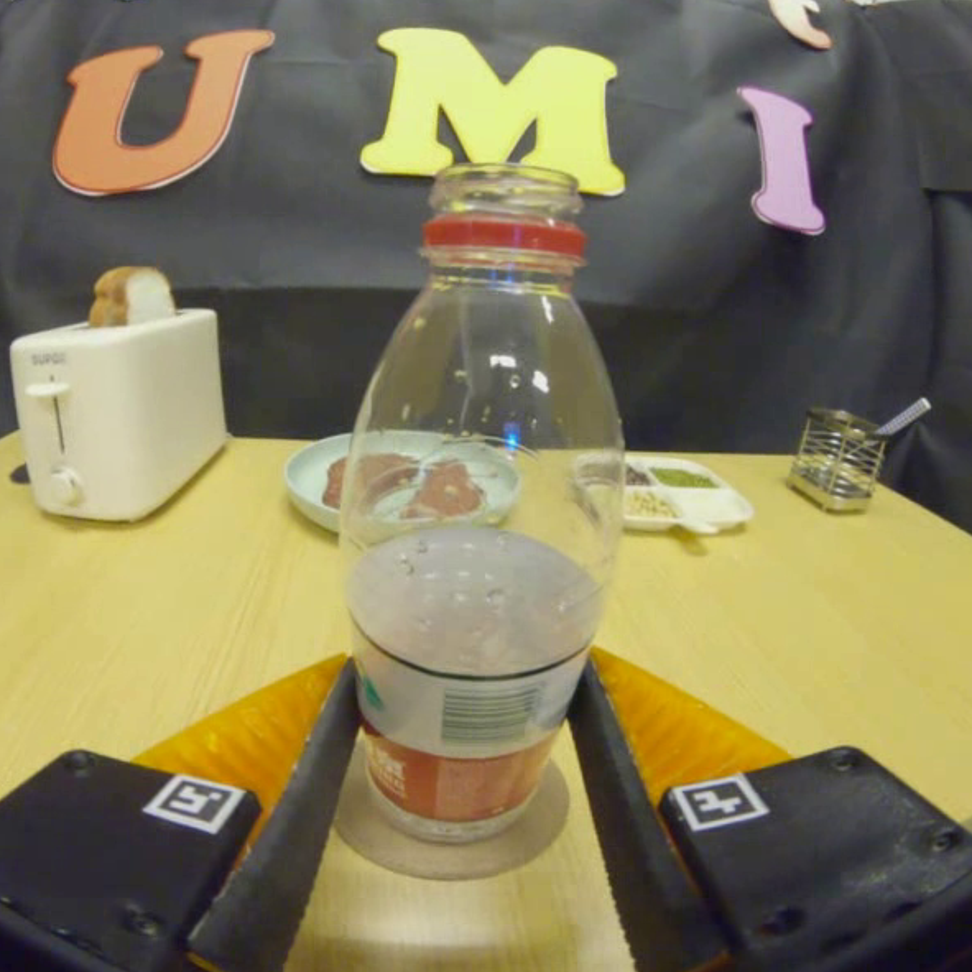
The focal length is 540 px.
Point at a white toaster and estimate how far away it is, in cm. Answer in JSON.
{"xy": [120, 407], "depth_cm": 32.3}
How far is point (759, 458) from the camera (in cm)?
60.9
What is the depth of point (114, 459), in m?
0.33
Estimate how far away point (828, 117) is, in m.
0.61
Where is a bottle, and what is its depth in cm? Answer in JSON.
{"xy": [479, 517], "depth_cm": 9.3}
